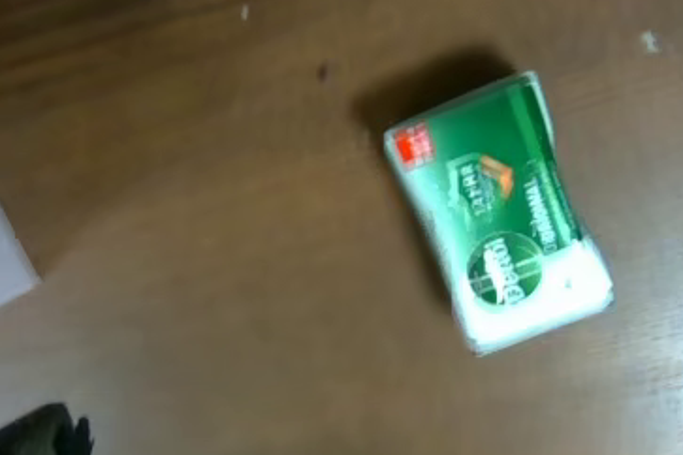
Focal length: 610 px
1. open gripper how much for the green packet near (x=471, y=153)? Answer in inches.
roughly 2 in
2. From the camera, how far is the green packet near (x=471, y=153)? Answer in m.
roughly 0.21 m
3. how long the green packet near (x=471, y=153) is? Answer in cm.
roughly 9 cm
